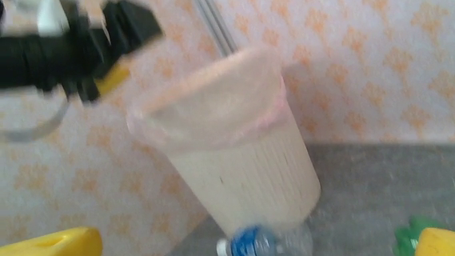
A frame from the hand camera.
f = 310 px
- Sorting the image centre and the green bottle at pixel (408, 235) by x ascending, which comes first, the object or the centre?
- the centre
- If you stood opposite the camera facing the lens, which side is the green bottle at pixel (408, 235) on, left or right?
- left
